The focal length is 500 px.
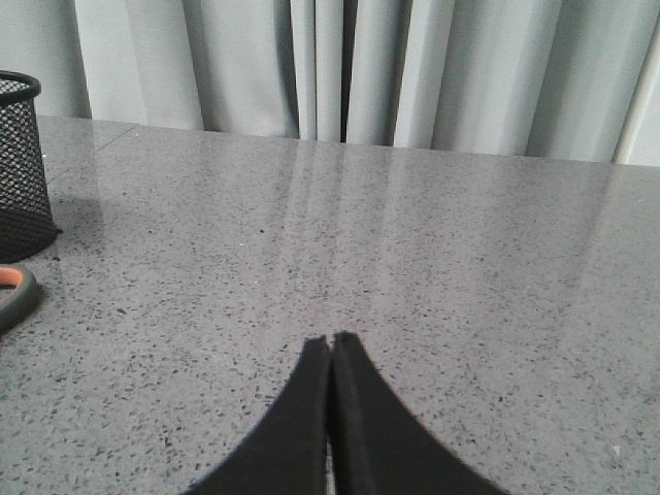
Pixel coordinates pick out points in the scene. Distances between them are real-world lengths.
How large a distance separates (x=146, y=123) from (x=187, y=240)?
32.0cm

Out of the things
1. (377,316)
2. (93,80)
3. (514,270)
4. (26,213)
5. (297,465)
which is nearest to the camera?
(297,465)

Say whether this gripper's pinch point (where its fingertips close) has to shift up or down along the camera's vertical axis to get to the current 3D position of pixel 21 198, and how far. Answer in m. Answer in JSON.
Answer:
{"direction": "up", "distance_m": 0.054}

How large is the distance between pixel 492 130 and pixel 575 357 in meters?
0.407

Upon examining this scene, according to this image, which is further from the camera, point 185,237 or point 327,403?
point 185,237

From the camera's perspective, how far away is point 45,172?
0.432m

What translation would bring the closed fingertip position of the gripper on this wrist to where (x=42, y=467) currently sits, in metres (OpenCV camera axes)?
(-0.103, 0.049, 0.061)

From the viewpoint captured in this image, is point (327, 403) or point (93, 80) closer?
point (327, 403)

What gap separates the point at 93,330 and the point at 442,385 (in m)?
0.169

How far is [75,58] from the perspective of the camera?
0.597 metres

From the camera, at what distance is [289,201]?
41.5 centimetres

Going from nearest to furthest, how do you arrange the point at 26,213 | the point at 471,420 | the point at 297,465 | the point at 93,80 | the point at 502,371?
the point at 297,465 → the point at 471,420 → the point at 502,371 → the point at 26,213 → the point at 93,80

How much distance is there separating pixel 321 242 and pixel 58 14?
17.87 inches

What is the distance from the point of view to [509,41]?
1.844ft

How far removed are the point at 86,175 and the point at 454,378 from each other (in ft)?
1.159

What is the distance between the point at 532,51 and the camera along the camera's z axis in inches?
22.25

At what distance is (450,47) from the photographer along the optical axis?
583mm

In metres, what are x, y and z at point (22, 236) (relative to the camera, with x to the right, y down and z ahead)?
(-0.183, 0.000, 0.300)

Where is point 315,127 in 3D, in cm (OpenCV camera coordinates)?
(-2.3, -13.2, 61.0)

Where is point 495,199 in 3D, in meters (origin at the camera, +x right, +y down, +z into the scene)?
(0.146, -0.034, 0.456)

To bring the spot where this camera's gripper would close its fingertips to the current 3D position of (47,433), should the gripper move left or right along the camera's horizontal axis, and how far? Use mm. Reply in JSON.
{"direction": "left", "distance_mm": 108}

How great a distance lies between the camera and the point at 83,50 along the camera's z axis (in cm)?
57.4

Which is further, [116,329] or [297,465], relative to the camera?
[116,329]

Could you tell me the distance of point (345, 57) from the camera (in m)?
0.587

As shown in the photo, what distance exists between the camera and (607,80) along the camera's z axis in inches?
22.57

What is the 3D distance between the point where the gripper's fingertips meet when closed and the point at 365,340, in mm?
141

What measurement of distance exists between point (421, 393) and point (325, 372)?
0.477 ft
